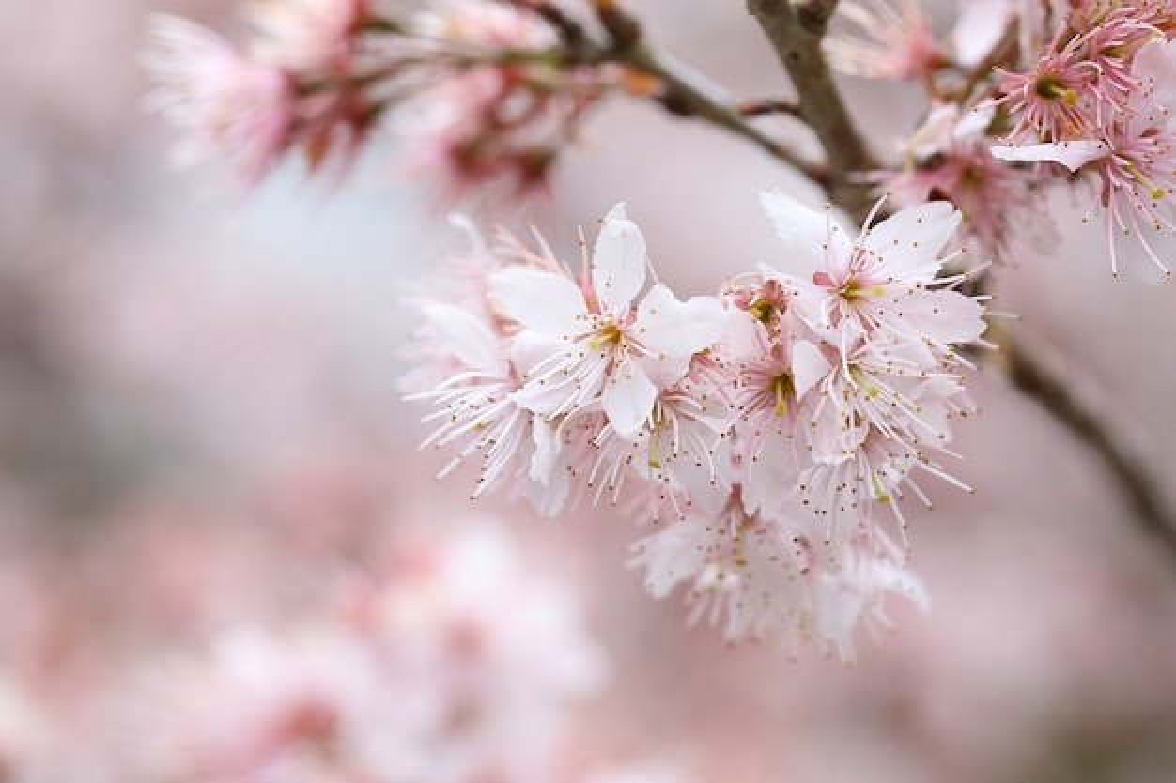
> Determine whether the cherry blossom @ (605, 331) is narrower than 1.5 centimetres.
no
